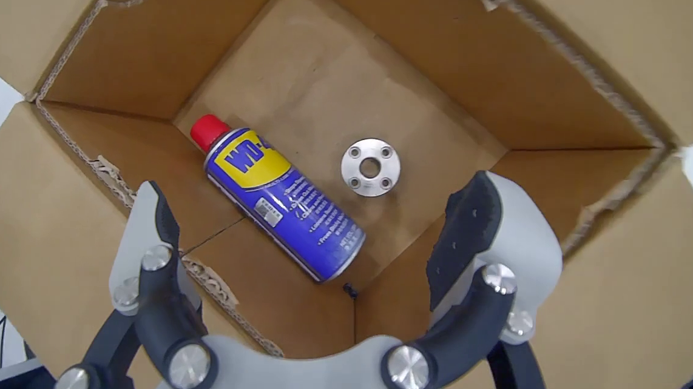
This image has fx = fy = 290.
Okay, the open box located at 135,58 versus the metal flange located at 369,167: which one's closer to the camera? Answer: The open box is nearer.
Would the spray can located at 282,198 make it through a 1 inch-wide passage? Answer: No.
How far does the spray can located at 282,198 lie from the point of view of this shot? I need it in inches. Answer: The camera is 10.1 inches from the spray can located at 282,198.
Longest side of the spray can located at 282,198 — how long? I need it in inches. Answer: Roughly 7.9 inches at its longest.
